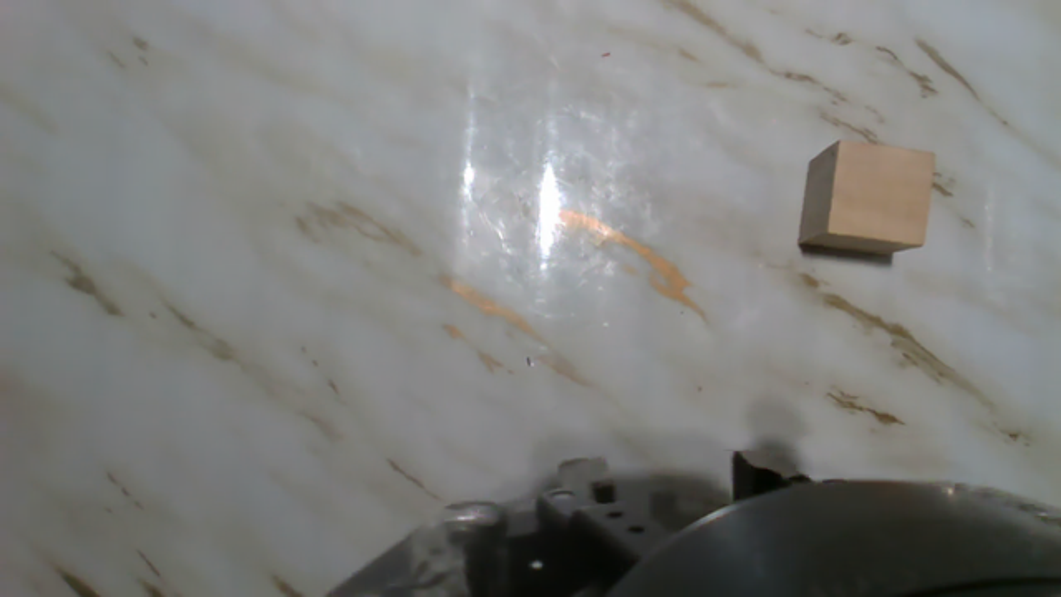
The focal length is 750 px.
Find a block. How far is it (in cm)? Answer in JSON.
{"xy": [867, 196], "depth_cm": 38.6}
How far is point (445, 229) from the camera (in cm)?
43.6
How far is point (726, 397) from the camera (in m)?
0.43
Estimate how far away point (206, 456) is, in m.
0.43
